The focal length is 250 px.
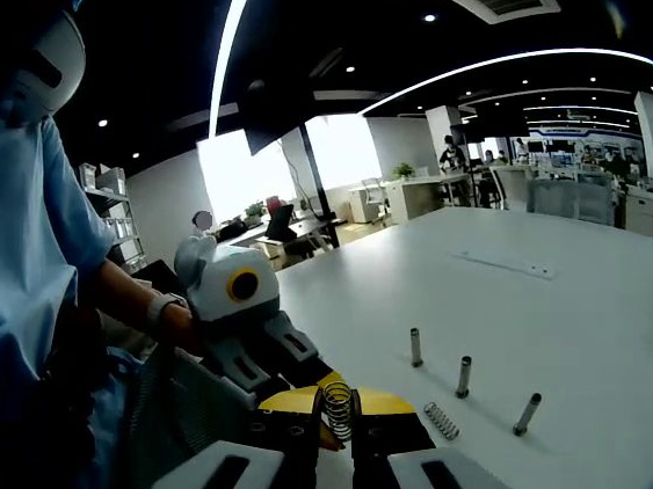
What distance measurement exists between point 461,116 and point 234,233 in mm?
4835

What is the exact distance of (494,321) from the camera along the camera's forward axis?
31.5 cm

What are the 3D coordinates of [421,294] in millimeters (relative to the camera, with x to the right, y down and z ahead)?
(192, 99, 463)

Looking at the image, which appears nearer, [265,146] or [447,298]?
[447,298]

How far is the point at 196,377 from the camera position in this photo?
0.251 meters

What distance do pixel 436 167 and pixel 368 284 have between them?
569.6 cm

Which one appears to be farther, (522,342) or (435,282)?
(435,282)

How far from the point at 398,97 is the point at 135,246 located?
221.84 inches

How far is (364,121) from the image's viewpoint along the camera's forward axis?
4.794 m

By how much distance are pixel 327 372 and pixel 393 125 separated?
5.753 m

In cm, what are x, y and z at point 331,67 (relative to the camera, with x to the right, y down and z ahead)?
(6.0, -275.5, 309.2)

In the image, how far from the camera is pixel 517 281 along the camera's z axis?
39.3 cm

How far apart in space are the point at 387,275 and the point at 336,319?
0.670 feet

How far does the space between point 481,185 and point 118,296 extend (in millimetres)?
4416

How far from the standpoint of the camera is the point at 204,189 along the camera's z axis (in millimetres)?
3987

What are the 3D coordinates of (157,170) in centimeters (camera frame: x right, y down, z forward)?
(-310.7, -145.9, 363.7)

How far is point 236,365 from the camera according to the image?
6.13 inches

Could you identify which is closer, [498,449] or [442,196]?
[498,449]

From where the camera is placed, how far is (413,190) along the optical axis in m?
3.755

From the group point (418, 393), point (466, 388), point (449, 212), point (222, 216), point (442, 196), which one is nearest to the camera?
point (466, 388)

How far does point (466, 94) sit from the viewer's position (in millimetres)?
3784

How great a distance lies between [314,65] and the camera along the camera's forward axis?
292.6 cm

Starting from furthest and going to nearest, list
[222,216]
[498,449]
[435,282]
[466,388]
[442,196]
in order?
[222,216], [442,196], [435,282], [466,388], [498,449]
